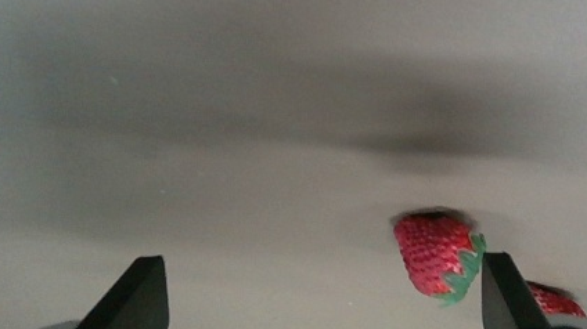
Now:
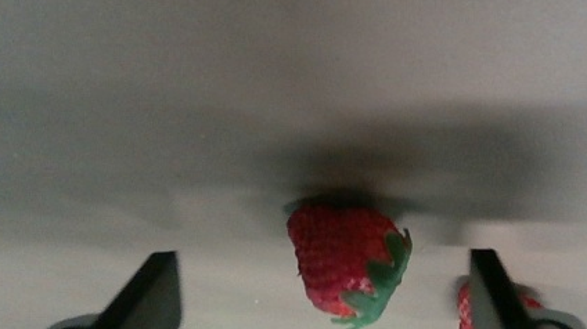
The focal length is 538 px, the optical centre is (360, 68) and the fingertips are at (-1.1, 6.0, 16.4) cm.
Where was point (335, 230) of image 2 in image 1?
[434, 230]
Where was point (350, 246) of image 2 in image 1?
[447, 241]
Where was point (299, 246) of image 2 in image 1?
[405, 244]
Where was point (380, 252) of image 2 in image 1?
[468, 245]
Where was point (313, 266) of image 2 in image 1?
[418, 255]
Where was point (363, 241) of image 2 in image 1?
[456, 237]
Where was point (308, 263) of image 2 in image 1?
[414, 254]
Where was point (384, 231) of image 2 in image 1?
[466, 235]
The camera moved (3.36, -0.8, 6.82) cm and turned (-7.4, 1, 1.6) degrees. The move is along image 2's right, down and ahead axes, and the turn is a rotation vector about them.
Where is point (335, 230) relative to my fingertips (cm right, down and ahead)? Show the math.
Same point in image 1: (434, 230)
Lens distortion: small
With the camera's turn undone = (434, 230) rotated by (7.4, -1, -1.6) degrees = (426, 154)
Disparity in x = 426 - 335 = 91 px
Pixels from centre = 426 - 360 = 66 px
Depth = (focal length * move right - pixels from centre * move ahead) / disparity = (538 * 3.36 - 66 * 6.82) / 91 = (1807.68 - 450.12) / 91 = 1357.56 / 91 = 14.9 cm
Right of the camera = (x - centre x) * depth / focal length = (335 - 360) * 14.9 / 538 = -0.7 cm
Down from the camera = (y - centre y) * depth / focal length = (230 - 68) * 14.9 / 538 = 4.5 cm
From the fingertips = (right, down, depth) - fingertips = (-0.7, 4.5, 14.9) - (-1.1, 6.0, 16.4) = (0.4, -1.5, -1.5) cm
Between the fingers? maybe
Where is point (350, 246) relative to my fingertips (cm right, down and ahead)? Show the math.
Same point in image 1: (447, 241)
Lens distortion: small
With the camera's turn undone = (447, 241) rotated by (7.4, -1, -1.6) degrees = (438, 164)
Disparity in x = 438 - 350 = 88 px
Pixels from centre = 438 - 360 = 78 px
Depth = (focal length * move right - pixels from centre * move ahead) / disparity = (538 * 3.36 - 78 * 6.82) / 88 = (1807.68 - 531.96) / 88 = 1275.72 / 88 = 14.5 cm
Right of the camera = (x - centre x) * depth / focal length = (350 - 360) * 14.5 / 538 = -0.3 cm
Down from the camera = (y - centre y) * depth / focal length = (246 - 68) * 14.5 / 538 = 4.8 cm
From the fingertips = (right, down, depth) - fingertips = (-0.3, 4.8, 14.5) - (-1.1, 6.0, 16.4) = (0.8, -1.2, -1.9) cm
Between the fingers? maybe
